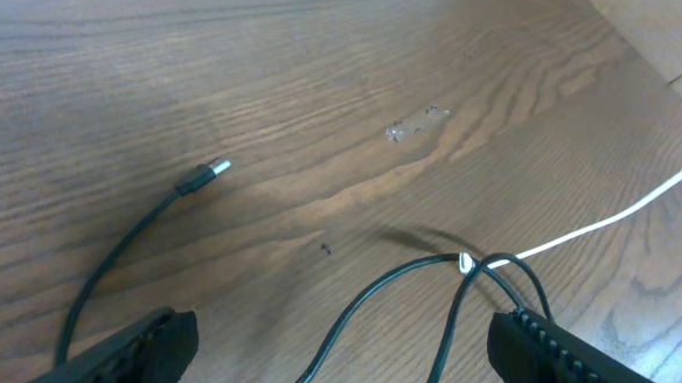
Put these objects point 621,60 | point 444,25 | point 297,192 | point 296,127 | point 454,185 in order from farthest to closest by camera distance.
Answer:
point 621,60, point 444,25, point 454,185, point 296,127, point 297,192

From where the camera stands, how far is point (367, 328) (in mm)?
237

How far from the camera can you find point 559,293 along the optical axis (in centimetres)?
30.7

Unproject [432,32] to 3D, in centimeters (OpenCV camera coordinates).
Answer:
(10.0, -17.5, 41.5)

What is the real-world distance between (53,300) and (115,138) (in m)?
0.100

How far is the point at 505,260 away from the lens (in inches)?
11.90

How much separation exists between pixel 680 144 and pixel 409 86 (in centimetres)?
42.9

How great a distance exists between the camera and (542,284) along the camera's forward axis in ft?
0.998

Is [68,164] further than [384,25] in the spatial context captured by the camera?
No

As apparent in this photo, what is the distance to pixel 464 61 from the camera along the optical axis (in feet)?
1.345

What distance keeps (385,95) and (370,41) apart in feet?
0.217

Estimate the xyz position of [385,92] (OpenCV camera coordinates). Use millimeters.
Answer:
(40, -89, 342)

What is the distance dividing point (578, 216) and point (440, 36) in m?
0.235

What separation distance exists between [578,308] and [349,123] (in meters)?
0.243

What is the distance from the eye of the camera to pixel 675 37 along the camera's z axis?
1.829 ft

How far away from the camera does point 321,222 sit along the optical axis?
260 mm

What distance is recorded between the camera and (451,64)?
1.304ft

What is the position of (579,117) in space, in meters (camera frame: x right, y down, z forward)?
(0.284, -0.088, 0.445)

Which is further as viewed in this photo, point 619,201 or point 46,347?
point 619,201

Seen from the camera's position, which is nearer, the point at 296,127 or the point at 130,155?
the point at 130,155

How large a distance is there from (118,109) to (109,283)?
0.114 metres

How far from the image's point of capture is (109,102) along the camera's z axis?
24.6 centimetres

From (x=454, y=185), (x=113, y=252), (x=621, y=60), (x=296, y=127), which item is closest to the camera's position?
(x=113, y=252)
